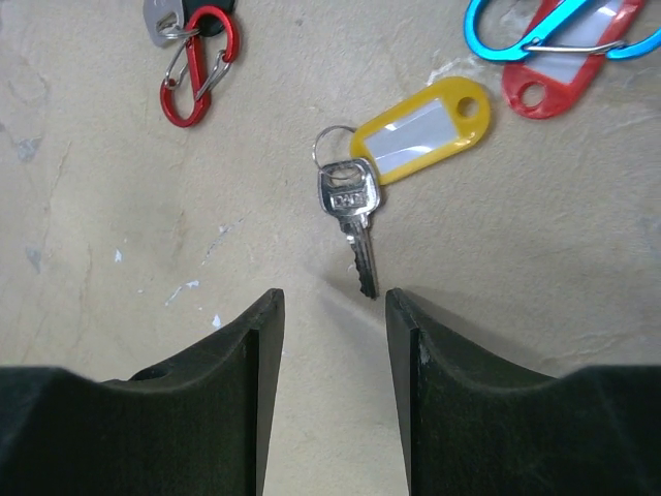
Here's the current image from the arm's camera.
**Reading the camera's view from left to right, is the gripper reached after the black tag at (210,26)?**
Yes

**After swapping the red clip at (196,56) with the silver key at (349,200), is the red clip on the right or left side of the silver key at (349,200), as seen by the camera?**
Right

**If this photo were cut into a left photo and a right photo, which one, left or right, would the red clip mostly be missing from?**
Right

**Suppose the black tag at (210,26) was accidentally set down in the silver key at (349,200)'s spot. To return it, should it go right or left in this view?**
Left

